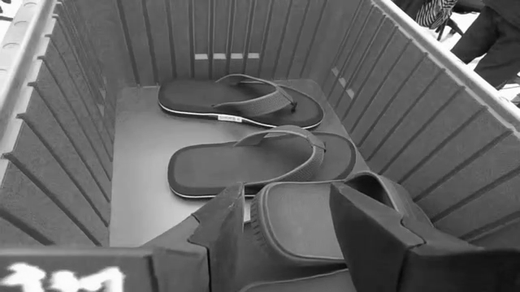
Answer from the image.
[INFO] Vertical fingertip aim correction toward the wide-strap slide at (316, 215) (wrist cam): down
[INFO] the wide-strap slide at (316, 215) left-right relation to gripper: right
